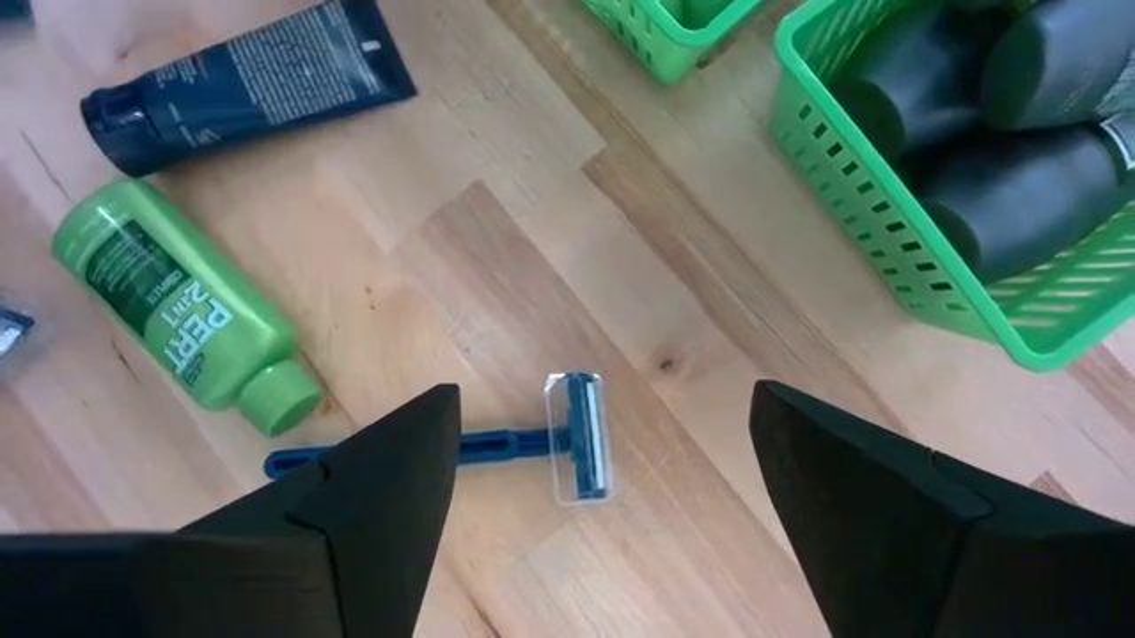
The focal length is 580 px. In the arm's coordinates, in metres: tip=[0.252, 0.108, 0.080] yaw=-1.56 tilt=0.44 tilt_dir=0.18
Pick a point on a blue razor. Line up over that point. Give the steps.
Blue razor: pixel (573, 440)
Spot straight below the gripper: (617, 390)
Gap right in the image ~ -0.014 m
Gap up in the image ~ -0.016 m
Image right, in the arm's axes = (cos(yaw), sin(yaw)) = (cos(-1.56), sin(-1.56)) = (0.011, -1.000)
Image up, in the arm's axes = (-sin(yaw), cos(yaw)) = (1.000, 0.011)
Move = gap right * image right + gap up * image up = -0.014 * (0.011, -1.000) + (-0.016) * (1.000, 0.011) = (-0.016, 0.014) m
New position = tip + move = (0.252, 0.108) + (-0.016, 0.014) = (0.236, 0.122) m
Distance to move = sqrt((-0.016)**2 + 0.014**2) = 0.021 m
Lined up before moving (within 0.02 m)? 0.021 >= 0.02, so no
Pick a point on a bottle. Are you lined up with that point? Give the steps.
Bottle: pixel (206, 325)
Spot straight below the gripper: (617, 390)
Gap right in the image ~ -0.129 m
Gap up in the image ~ 0.021 m
Image right, in the arm's axes = (cos(yaw), sin(yaw)) = (cos(-1.56), sin(-1.56)) = (0.011, -1.000)
Image up, in the arm's axes = (-sin(yaw), cos(yaw)) = (1.000, 0.011)
Move = gap right * image right + gap up * image up = -0.129 * (0.011, -1.000) + 0.021 * (1.000, 0.011) = (0.020, 0.129) m
New position = tip + move = (0.252, 0.108) + (0.020, 0.129) = (0.272, 0.237) m
Distance to move = sqrt(0.020**2 + 0.129**2) = 0.131 m
Lined up (within 0.02 m)? 0.131 >= 0.02, so no
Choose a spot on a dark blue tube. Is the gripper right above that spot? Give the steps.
Dark blue tube: pixel (309, 70)
Spot straight below the gripper: (617, 390)
Gap right in the image ~ -0.108 m
Gap up in the image ~ 0.112 m
Image right, in the arm's axes = (cos(yaw), sin(yaw)) = (cos(-1.56), sin(-1.56)) = (0.011, -1.000)
Image up, in the arm's axes = (-sin(yaw), cos(yaw)) = (1.000, 0.011)
Move = gap right * image right + gap up * image up = -0.108 * (0.011, -1.000) + 0.112 * (1.000, 0.011) = (0.111, 0.109) m
New position = tip + move = (0.252, 0.108) + (0.111, 0.109) = (0.363, 0.217) m
Distance to move = sqrt(0.111**2 + 0.109**2) = 0.156 m
Lined up (within 0.02 m)? 0.156 >= 0.02, so no
